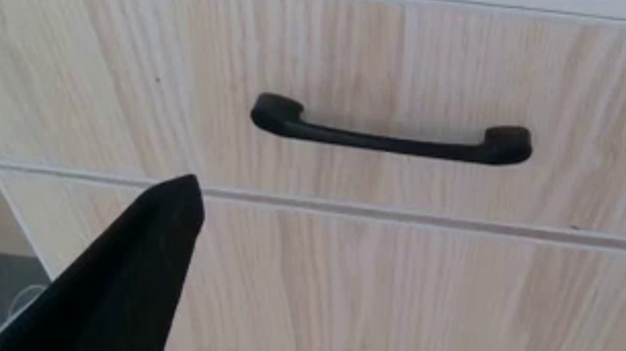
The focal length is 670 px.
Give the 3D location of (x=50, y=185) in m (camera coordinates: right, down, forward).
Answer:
(-0.135, 0.007, 0.389)

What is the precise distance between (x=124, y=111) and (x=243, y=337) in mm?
195

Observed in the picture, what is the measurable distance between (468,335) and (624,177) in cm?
16.0

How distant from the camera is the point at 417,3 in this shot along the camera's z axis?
25.6 centimetres

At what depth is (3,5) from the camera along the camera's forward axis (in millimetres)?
305

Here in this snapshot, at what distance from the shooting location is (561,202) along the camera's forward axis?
0.31 metres

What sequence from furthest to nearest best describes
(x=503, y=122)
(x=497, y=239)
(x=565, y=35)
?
(x=497, y=239)
(x=503, y=122)
(x=565, y=35)

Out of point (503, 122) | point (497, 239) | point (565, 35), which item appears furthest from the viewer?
point (497, 239)

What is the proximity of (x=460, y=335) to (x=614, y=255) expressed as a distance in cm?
11.9

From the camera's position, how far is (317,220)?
35.9 centimetres

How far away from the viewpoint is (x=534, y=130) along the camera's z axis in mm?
284

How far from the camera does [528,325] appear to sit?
387 mm

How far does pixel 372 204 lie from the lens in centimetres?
34.0

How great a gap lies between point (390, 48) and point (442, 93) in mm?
29

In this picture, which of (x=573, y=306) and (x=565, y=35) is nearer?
(x=565, y=35)

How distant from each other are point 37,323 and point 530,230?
0.28m

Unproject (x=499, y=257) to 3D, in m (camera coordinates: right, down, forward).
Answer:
(0.100, 0.043, 0.348)

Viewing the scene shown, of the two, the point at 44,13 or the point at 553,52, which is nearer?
the point at 553,52

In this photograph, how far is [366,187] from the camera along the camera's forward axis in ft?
1.09

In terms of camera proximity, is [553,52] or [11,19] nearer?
[553,52]

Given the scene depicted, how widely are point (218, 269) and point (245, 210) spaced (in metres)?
0.06

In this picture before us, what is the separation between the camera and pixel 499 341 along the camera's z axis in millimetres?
406

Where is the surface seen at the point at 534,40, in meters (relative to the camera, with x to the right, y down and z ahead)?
(0.085, -0.052, 0.254)
